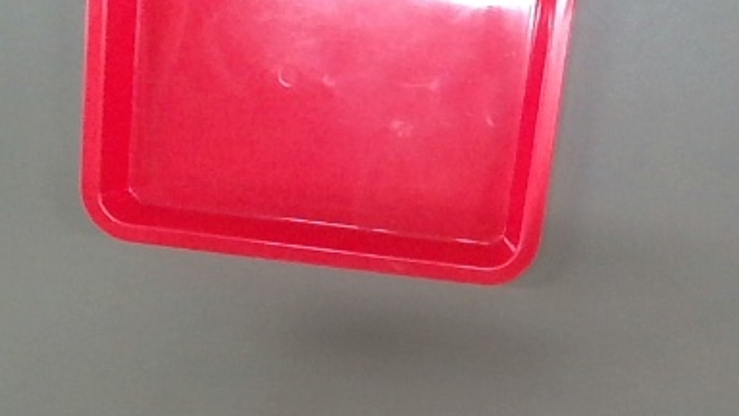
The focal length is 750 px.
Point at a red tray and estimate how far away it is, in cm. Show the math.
Location: (324, 62)
Opposite edges: (87, 43), (561, 102)
Size in the image = √((561 - 87)² + (102 - 43)²) = 478 px
Physical size ≈ 32.9 cm
Distance = focal length × physical size / size in the image = 750 × 32.9 / 478 = 51.6 cm
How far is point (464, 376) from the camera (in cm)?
59.0
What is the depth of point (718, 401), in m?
0.595
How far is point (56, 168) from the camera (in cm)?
55.9
